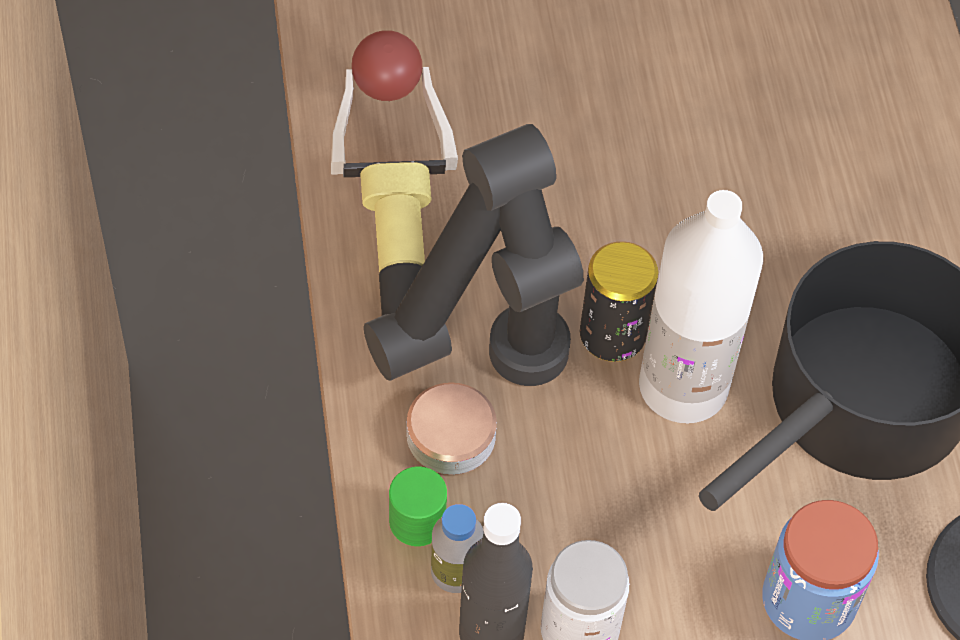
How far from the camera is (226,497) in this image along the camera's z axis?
10.244ft

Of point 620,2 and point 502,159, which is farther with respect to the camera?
point 620,2

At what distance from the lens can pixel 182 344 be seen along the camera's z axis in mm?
3247

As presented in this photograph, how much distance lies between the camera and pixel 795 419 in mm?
2024

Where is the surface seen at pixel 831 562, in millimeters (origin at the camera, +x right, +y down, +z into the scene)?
(306, 211, 1948)

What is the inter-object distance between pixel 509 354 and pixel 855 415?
337 mm

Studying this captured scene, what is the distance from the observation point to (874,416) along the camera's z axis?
7.101ft

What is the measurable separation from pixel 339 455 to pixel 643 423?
0.964 feet

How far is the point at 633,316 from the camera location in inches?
83.34

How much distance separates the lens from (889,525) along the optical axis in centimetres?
210.9

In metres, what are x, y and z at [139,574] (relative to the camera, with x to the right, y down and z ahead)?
(-0.453, 0.338, 2.977)

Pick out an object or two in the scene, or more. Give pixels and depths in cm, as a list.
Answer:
- pot (869,362): 219.6 cm

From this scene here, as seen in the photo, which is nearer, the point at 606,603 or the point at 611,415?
the point at 606,603

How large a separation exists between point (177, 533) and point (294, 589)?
0.603 ft

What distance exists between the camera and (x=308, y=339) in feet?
10.69

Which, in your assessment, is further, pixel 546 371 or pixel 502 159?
pixel 546 371

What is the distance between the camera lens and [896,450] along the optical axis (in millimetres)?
2079

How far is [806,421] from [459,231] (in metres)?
0.36
